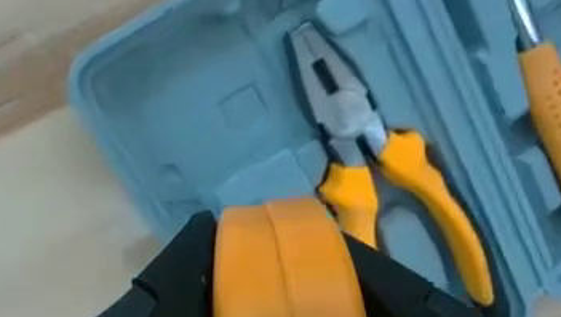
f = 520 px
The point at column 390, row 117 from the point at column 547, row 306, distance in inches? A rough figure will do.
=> 6 in.
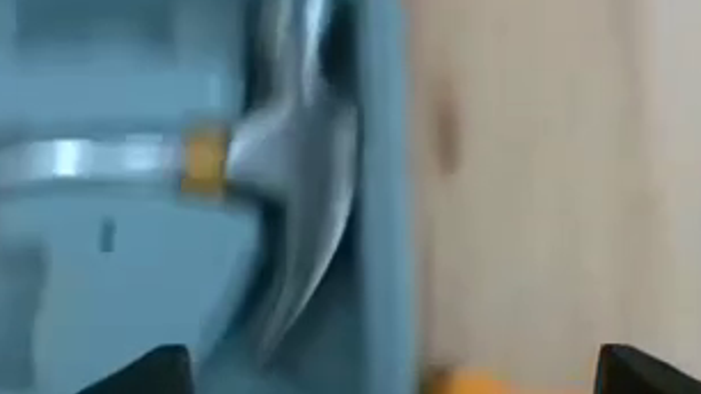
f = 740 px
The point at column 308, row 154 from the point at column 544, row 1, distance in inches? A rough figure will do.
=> 3 in.
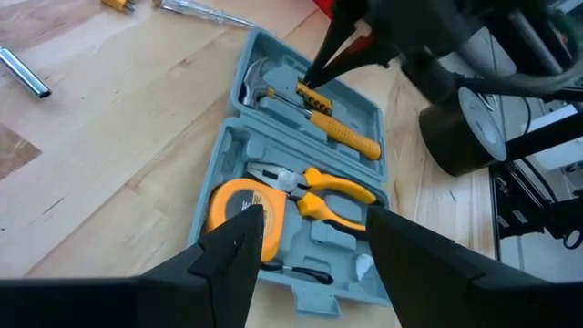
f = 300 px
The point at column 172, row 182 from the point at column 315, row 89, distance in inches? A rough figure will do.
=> 8 in.
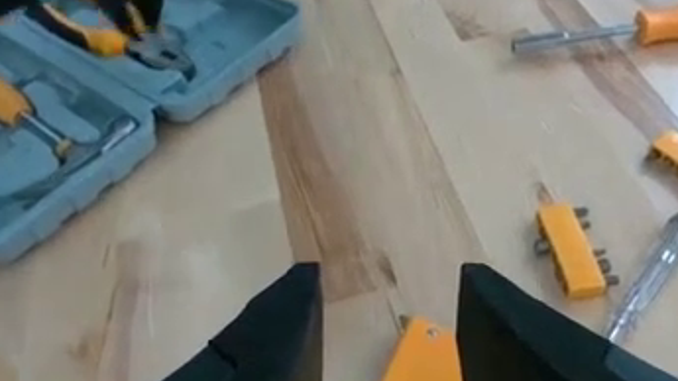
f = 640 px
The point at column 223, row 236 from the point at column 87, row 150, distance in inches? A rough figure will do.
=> 4 in.
